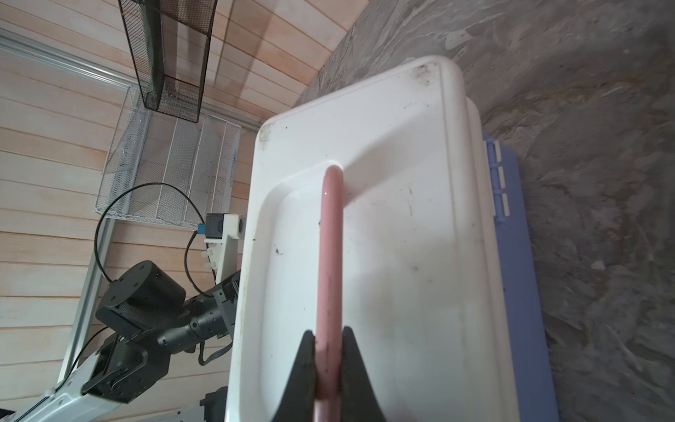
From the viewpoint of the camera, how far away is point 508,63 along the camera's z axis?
0.753ft

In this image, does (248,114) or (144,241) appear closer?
(144,241)

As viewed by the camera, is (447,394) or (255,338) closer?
(447,394)

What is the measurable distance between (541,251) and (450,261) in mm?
139

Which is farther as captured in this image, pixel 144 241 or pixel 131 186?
pixel 144 241

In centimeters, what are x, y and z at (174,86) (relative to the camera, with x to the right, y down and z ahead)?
(-49.1, -34.9, 67.0)

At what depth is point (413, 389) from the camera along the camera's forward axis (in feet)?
0.324

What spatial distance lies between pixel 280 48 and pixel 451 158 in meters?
0.642

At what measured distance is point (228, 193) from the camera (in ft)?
2.397

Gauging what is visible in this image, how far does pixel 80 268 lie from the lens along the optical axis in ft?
1.900

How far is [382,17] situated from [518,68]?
27.9 centimetres

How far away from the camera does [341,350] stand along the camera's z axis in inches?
3.13

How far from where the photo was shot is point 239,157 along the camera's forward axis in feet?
2.837

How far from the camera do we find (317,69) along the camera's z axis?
0.646m

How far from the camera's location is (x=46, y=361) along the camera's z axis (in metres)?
0.528

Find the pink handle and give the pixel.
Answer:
(330, 238)

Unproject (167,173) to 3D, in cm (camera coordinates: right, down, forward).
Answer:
(-49.4, -10.1, 65.0)

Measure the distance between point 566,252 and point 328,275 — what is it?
0.617 ft
